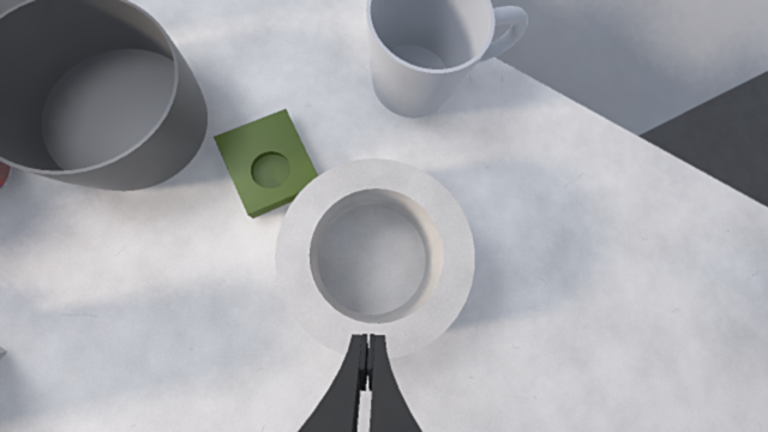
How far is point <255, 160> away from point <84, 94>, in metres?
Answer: About 0.13 m
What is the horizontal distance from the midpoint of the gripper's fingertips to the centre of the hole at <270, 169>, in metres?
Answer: About 0.12 m
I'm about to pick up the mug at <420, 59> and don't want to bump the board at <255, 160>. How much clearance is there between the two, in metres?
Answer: About 0.06 m
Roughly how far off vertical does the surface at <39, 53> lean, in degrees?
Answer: About 5 degrees
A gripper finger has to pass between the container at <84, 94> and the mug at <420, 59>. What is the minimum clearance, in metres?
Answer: About 0.11 m
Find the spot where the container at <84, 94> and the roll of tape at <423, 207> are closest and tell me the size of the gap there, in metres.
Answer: About 0.08 m
